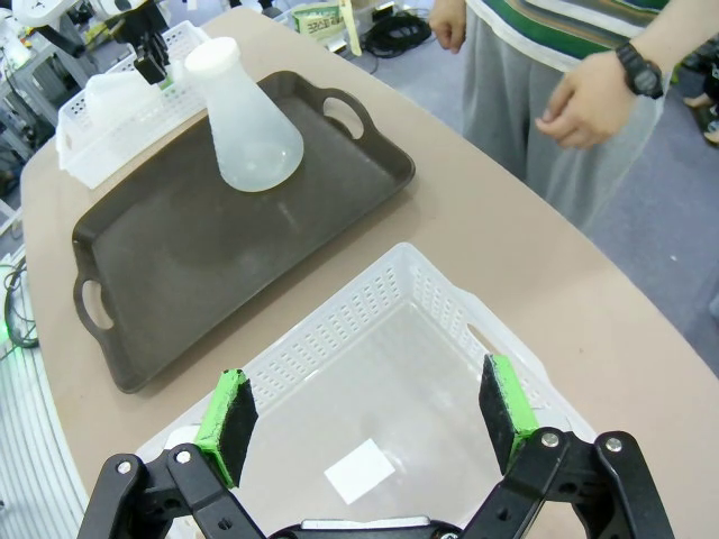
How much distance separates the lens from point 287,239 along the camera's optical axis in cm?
42.7

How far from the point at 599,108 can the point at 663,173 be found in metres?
1.467

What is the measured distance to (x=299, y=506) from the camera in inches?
12.36

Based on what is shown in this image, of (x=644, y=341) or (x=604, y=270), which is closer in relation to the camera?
(x=644, y=341)

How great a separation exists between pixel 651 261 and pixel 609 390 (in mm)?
1235

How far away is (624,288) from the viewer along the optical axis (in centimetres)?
34.6

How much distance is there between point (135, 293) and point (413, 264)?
1.081 ft

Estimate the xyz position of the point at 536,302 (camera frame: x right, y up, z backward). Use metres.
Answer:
(0.165, -0.022, -0.358)

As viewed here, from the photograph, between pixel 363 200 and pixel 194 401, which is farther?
pixel 363 200

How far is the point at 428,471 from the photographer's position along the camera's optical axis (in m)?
0.312

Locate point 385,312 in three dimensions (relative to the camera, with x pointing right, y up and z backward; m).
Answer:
(0.024, -0.031, -0.378)

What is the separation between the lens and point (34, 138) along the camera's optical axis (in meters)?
1.942

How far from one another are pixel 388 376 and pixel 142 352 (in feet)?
0.883

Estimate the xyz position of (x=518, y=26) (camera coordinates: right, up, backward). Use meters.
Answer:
(0.222, 0.355, -0.464)

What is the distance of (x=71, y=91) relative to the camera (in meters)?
2.019

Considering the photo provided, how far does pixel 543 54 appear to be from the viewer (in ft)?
1.541

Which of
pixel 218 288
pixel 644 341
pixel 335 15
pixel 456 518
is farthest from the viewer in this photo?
pixel 335 15

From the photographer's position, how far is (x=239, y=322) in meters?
0.398

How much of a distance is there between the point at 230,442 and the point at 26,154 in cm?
266.0

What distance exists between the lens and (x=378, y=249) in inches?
16.06

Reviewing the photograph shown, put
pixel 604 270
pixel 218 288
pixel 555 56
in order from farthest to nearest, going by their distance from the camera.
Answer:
1. pixel 555 56
2. pixel 218 288
3. pixel 604 270

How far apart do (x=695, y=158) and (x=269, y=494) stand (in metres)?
2.049

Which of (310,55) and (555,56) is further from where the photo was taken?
(310,55)
